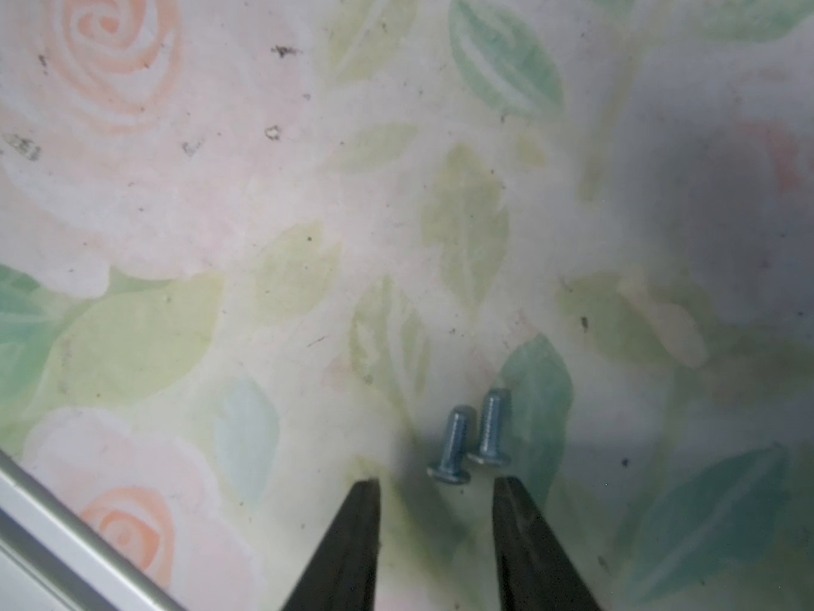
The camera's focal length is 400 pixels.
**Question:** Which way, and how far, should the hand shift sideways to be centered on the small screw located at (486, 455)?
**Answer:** 1.6 cm right, more or less.

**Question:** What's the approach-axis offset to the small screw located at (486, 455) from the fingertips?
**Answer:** About 1.2 cm.

